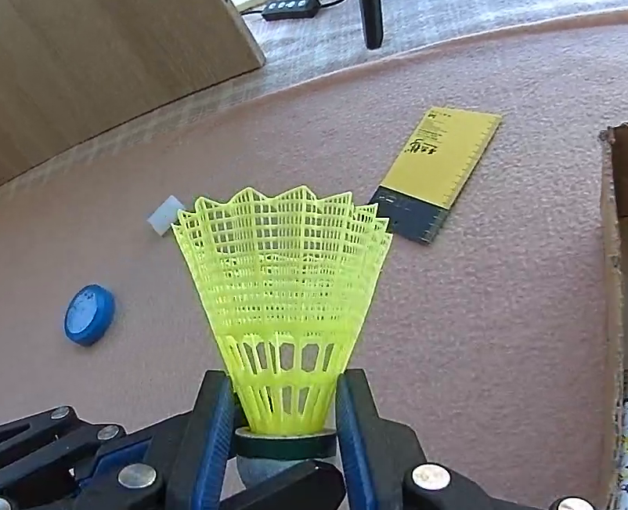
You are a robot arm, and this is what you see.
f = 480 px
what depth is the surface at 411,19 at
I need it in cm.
36.9

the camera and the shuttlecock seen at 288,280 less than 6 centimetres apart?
no

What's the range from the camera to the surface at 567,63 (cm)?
27.2

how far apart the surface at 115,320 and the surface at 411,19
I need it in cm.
34.3

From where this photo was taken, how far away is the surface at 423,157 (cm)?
28.8

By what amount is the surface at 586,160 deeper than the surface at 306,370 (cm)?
11.2

